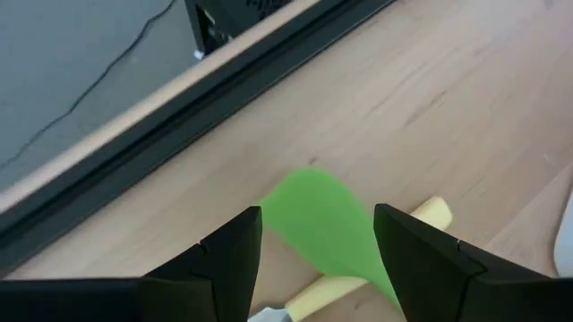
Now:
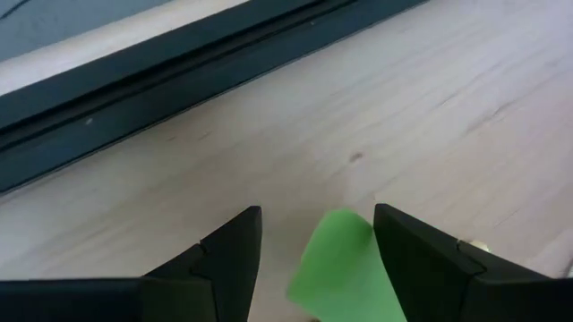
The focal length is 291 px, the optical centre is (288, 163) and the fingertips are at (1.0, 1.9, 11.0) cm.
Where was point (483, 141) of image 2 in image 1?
[423, 130]
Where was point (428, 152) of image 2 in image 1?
[374, 146]
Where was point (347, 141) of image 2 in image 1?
[303, 150]
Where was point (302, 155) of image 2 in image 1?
[270, 165]
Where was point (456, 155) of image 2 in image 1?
[401, 144]
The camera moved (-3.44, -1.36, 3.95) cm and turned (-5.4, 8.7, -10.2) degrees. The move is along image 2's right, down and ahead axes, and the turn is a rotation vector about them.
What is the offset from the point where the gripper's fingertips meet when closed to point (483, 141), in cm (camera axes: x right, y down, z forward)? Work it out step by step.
Match in image 1: (423, 130)
Lens distortion: small
Without the rotation = (423, 130) rotated by (5.4, -8.7, 10.2) degrees = (380, 124)
Shift in x = 380 − 483 = -103 px
Pixels from centre = 380 − 288 = 92 px
Depth = (focal length × move right − pixels from centre × move ahead) / shift = (291 × (-3.44) − 92 × 3.95) / (-103) = (-1001.04 − 363.4) / (-103) = -1364.44 / (-103) = 13.2 cm
Right of the camera = (x − centre x) × depth / focal length = (483 − 288) × 13.2 / 291 = 8.8 cm
Down from the camera = (y − centre y) × depth / focal length = (141 − 163) × 13.2 / 291 = -1.0 cm
From the fingertips = (right, down, depth) − fingertips = (8.8, -1.0, 13.2) − (1.0, 1.9, 11.0) = (7.8, -2.9, 2.2) cm
Between the fingers? no
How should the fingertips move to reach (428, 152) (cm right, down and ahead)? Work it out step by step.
Match in image 1: (374, 146)
Lens distortion: small
Without the rotation = (374, 146) rotated by (5.4, -8.7, 10.2) degrees = (332, 131)
Shift in x = 332 − 428 = -96 px
Pixels from centre = 332 − 288 = 44 px
Depth = (focal length × move right − pixels from centre × move ahead) / shift = (291 × (-3.44) − 44 × 3.95) / (-96) = (-1001.04 − 173.8) / (-96) = -1174.84 / (-96) = 12.2 cm
Right of the camera = (x − centre x) × depth / focal length = (428 − 288) × 12.2 / 291 = 5.9 cm
Down from the camera = (y − centre y) × depth / focal length = (152 − 163) × 12.2 / 291 = -0.5 cm
From the fingertips = (right, down, depth) − fingertips = (5.9, -0.5, 12.2) − (1.0, 1.9, 11.0) = (4.9, -2.4, 1.2) cm
Between the fingers? no
